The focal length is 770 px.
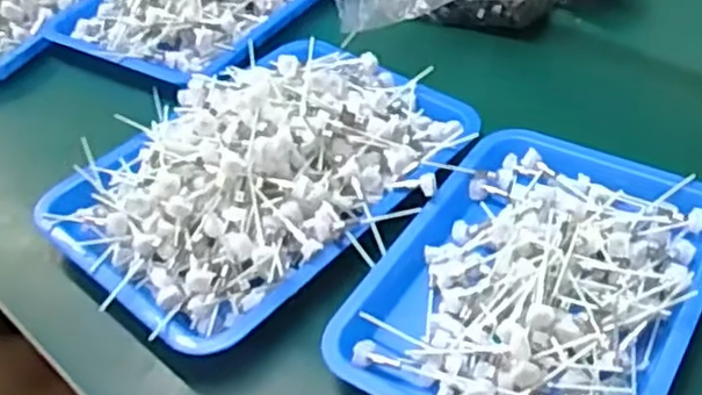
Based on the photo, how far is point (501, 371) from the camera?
0.503m

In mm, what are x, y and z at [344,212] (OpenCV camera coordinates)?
(-3, 11, 643)

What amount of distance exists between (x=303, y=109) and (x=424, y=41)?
9.51 inches

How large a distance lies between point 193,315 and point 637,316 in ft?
1.071

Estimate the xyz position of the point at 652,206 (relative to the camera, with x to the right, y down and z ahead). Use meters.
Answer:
(0.243, 0.007, 0.595)

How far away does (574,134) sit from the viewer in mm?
806

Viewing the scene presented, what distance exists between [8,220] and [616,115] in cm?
61.9

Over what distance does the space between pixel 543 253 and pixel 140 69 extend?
54.0 cm

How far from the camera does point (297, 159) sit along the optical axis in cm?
66.1

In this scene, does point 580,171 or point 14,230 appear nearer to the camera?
point 580,171

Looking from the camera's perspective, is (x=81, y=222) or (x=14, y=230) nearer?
(x=81, y=222)

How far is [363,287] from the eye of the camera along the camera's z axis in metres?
0.582

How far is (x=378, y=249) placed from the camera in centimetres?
61.1

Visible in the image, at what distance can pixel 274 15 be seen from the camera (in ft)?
2.986

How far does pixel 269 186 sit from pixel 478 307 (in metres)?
0.201

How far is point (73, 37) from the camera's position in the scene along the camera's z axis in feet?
3.130

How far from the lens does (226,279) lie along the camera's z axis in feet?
1.974

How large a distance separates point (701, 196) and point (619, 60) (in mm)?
251

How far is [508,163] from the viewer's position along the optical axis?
26.58 inches

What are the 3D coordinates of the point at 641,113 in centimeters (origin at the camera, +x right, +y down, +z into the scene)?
(31.1, -9.0, 78.7)
